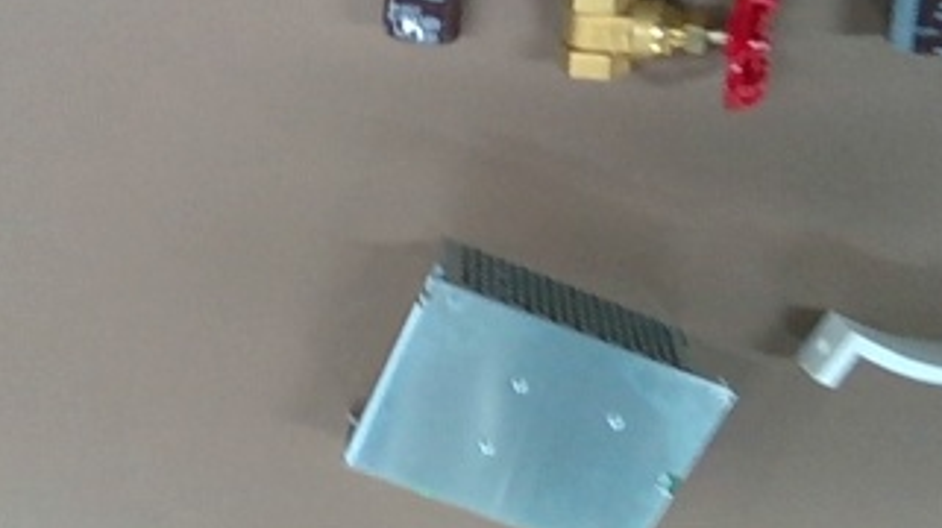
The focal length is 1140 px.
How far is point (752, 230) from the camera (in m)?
0.458
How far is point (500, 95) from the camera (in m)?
0.448
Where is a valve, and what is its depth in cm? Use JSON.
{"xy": [620, 27], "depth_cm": 40.5}
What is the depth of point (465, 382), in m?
0.458
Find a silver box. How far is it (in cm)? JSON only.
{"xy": [541, 409], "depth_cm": 45.8}
